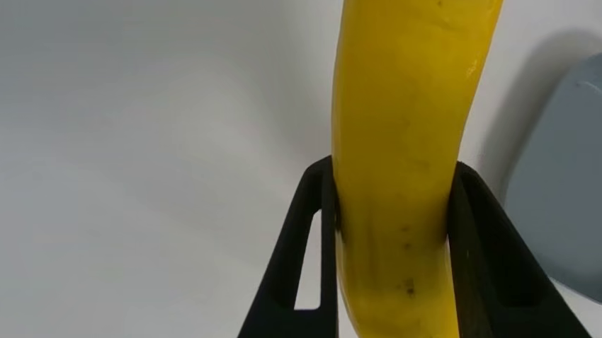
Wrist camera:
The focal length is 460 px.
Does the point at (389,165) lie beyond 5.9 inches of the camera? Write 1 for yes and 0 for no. 0
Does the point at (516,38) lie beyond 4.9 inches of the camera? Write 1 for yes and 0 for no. 1
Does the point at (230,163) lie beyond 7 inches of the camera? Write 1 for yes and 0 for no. 1
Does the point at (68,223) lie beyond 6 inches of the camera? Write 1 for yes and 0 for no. 1
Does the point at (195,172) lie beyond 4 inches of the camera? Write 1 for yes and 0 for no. 1
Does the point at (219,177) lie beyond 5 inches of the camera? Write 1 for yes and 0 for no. 1
